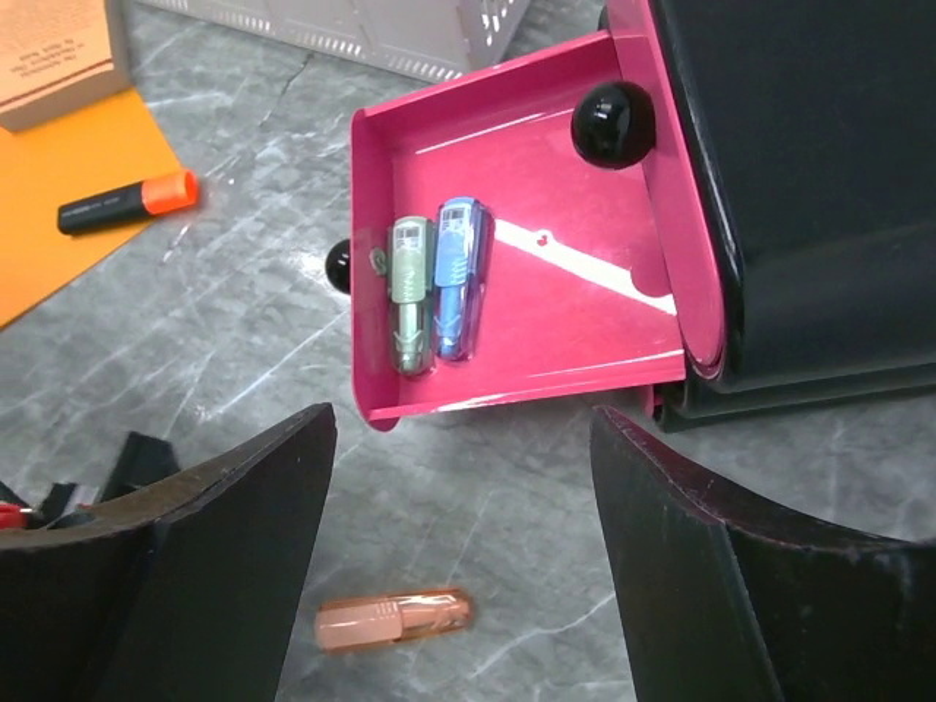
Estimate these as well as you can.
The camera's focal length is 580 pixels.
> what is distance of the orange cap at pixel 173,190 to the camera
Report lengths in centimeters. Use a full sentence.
From where the picture was taken, the orange cap at pixel 173,190 is about 40 centimeters away.
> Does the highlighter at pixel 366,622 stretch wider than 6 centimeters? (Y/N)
N
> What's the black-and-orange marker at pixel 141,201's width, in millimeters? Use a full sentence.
The width across the black-and-orange marker at pixel 141,201 works out to 26 millimeters.
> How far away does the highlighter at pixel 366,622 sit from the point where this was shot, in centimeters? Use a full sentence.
The camera sees the highlighter at pixel 366,622 at a depth of 31 centimeters.
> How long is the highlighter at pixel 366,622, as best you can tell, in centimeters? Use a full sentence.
The maximum extent of the highlighter at pixel 366,622 is roughly 9 centimeters.
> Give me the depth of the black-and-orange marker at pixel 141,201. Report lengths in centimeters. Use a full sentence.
In this image, the depth of the black-and-orange marker at pixel 141,201 is roughly 40 centimeters.
